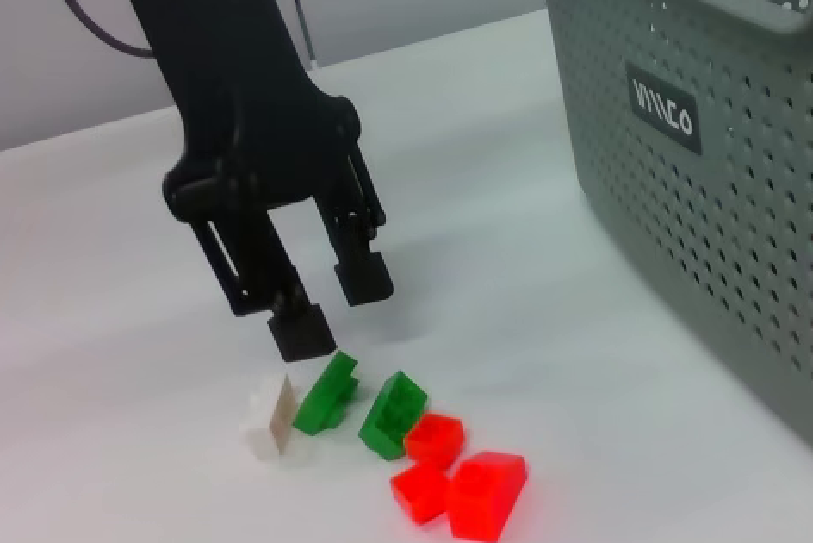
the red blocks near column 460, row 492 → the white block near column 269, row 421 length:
0.09 m.
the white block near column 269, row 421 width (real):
0.02 m.
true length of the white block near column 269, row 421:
0.04 m.
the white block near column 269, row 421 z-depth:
0.40 m.
